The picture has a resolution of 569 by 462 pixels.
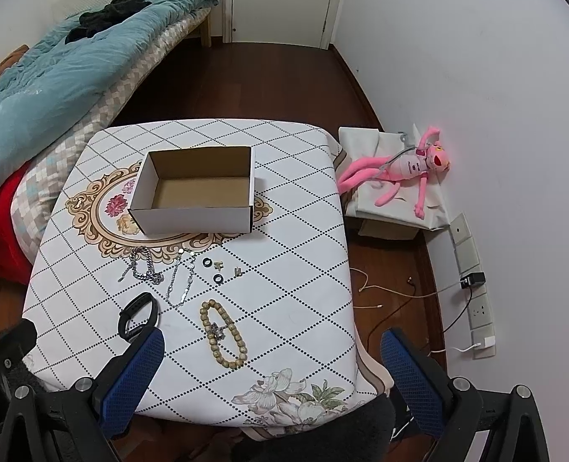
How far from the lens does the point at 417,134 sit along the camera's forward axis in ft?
2.772

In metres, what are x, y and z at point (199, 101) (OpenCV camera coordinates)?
(-0.462, -0.736, 1.267)

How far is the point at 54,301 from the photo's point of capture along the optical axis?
0.938 feet

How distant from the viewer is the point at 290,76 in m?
1.519

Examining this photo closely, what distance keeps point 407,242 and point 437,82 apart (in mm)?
641

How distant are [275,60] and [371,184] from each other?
1.443m

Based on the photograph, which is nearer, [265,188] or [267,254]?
[267,254]

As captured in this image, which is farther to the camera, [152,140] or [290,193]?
[152,140]

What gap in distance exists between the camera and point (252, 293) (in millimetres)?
346

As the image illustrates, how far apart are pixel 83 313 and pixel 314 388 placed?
35.6 centimetres

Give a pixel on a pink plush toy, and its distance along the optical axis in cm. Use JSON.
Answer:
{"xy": [404, 171], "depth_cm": 79.8}

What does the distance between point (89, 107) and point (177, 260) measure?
22.11 inches

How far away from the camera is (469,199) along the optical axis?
634mm

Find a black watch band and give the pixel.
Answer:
(138,315)

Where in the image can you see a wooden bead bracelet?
[224, 339]

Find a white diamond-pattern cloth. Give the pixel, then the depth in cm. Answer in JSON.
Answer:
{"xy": [296, 263], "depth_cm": 37.7}

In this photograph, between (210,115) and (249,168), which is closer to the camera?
(249,168)

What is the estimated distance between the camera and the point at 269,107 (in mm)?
1287

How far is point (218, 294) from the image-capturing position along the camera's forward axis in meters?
0.338

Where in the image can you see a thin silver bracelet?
(182, 282)

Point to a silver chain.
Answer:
(145,270)

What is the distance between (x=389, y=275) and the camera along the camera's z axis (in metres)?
0.870

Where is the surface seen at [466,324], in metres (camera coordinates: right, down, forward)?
(0.557, 0.266, 0.601)
